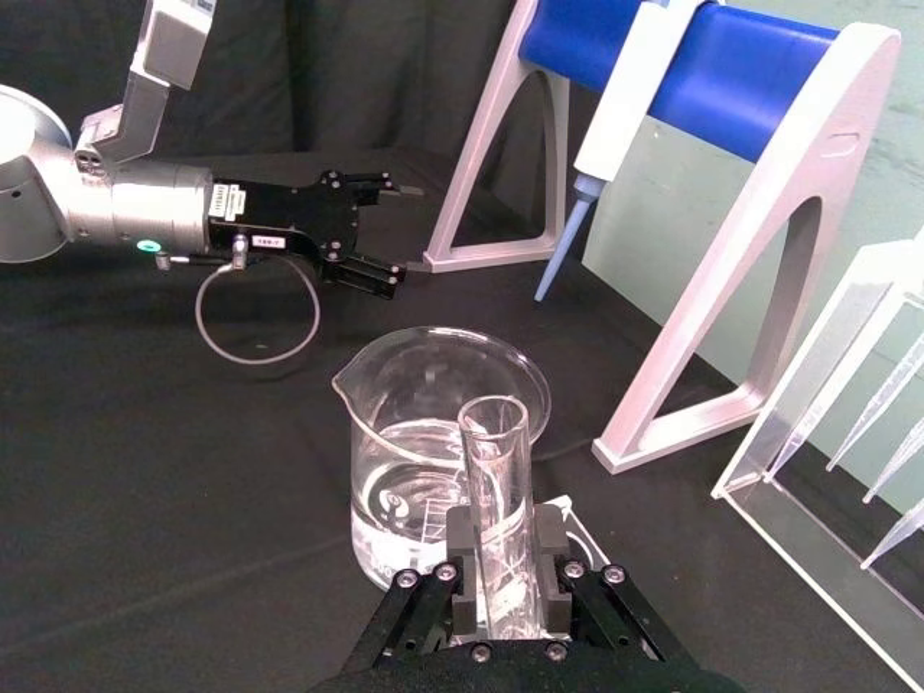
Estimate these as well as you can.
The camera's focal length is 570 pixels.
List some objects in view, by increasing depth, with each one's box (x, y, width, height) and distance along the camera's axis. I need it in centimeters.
1. clear plastic pipette tip: [826, 334, 98, 138]; 30.5 cm
2. clear glass beaker: [332, 326, 218, 263]; 30.7 cm
3. clear plastic pipette tip: [765, 384, 71, 97]; 32.7 cm

